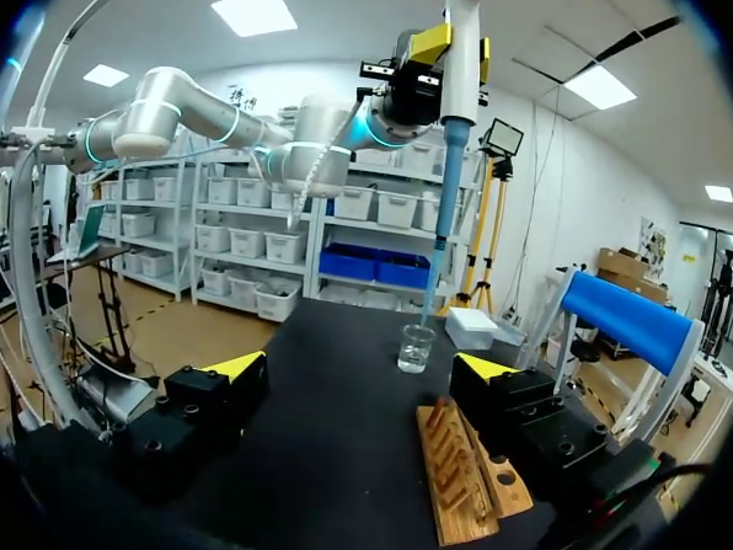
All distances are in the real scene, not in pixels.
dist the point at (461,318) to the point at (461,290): 1.33 m
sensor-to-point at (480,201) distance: 1.68 m
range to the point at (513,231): 2.32 m
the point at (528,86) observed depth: 1.71 m
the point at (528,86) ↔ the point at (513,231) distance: 1.58 m
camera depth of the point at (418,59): 0.14 m
